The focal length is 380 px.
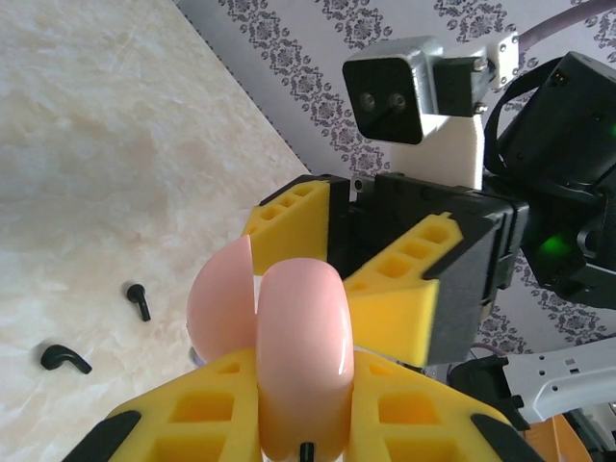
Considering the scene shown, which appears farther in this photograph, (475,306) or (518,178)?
(518,178)

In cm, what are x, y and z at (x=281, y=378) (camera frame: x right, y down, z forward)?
(-0.4, 2.7, 7.0)

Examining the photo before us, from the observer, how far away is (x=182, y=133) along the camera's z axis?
475 mm

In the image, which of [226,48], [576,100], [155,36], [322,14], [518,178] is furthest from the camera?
[226,48]

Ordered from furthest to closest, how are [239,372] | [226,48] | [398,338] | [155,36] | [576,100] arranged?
[226,48] > [155,36] > [576,100] > [398,338] > [239,372]

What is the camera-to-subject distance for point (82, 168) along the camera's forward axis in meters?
0.34

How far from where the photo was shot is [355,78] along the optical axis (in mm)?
176

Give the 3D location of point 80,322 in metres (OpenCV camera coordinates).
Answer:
(-0.164, 0.066, 0.278)

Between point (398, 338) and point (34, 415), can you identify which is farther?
point (34, 415)

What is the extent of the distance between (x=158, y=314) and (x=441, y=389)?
0.30m

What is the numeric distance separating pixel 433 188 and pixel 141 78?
1.416 feet

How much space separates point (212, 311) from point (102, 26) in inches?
20.39

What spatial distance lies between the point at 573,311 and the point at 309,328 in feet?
2.61

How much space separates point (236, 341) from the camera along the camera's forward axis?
95mm

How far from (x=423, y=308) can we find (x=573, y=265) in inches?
6.41

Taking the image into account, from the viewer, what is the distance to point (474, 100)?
15.5 cm

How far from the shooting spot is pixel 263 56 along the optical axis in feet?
2.26

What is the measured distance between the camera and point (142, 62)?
490 mm

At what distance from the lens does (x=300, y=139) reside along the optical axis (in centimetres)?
73.0

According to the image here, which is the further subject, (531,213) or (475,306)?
(531,213)

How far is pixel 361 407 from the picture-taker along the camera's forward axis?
0.214ft

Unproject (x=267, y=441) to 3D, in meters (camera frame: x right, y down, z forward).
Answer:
(-0.007, 0.040, 0.072)

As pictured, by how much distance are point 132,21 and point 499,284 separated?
22.53 inches
